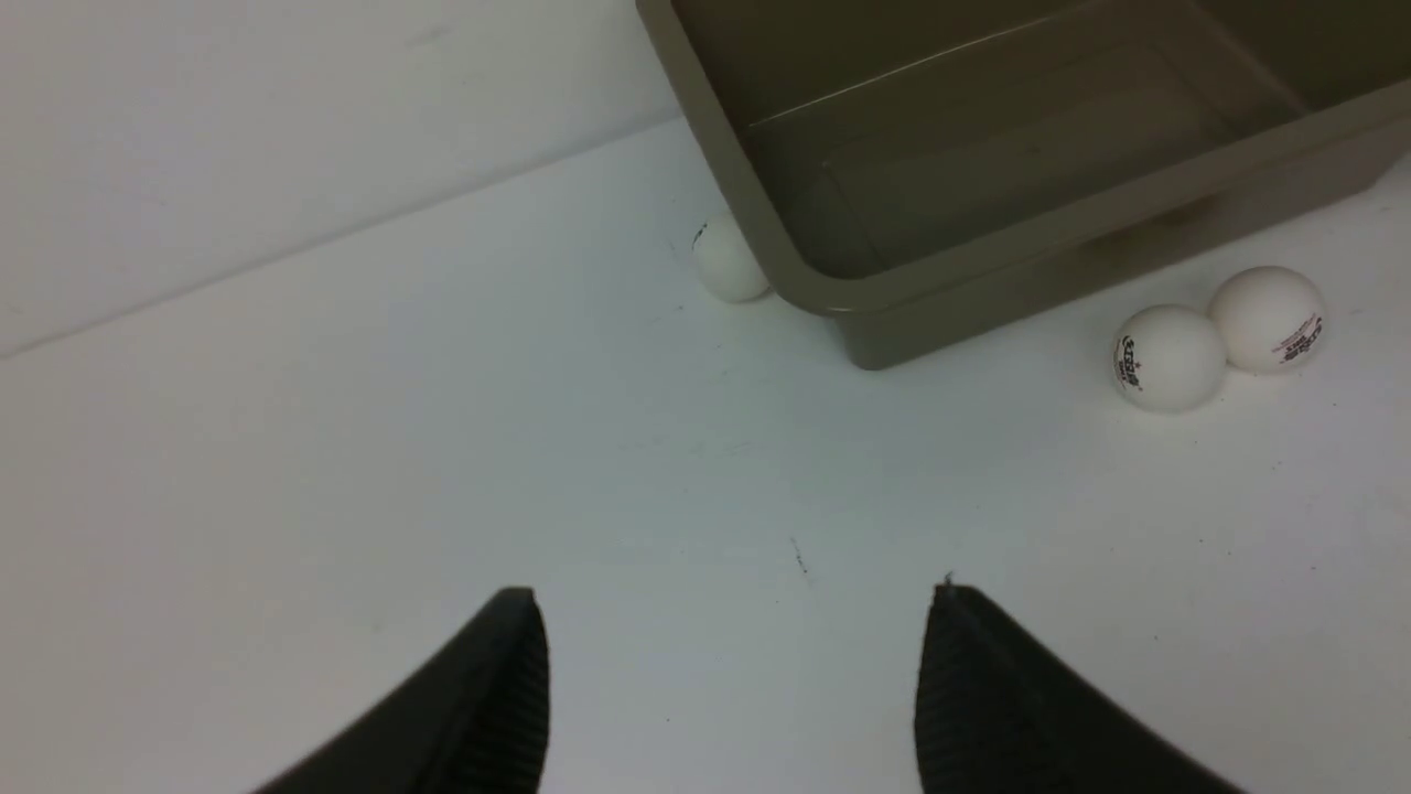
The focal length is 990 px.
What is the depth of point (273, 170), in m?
0.479
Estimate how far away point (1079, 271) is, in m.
0.393
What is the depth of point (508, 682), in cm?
9.8
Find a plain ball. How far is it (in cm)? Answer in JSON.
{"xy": [728, 268], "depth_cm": 43.5}
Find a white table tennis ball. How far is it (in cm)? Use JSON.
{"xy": [1169, 349], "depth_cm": 36.8}
